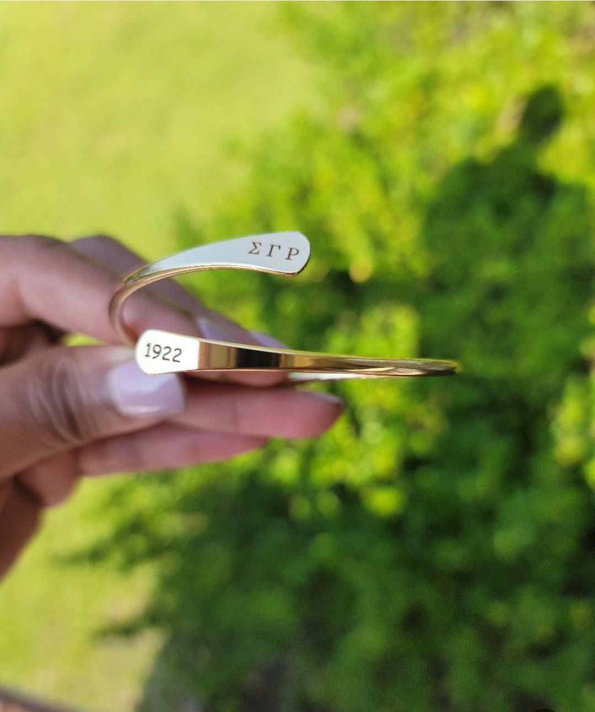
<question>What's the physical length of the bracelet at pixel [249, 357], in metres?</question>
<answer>0.063 m</answer>
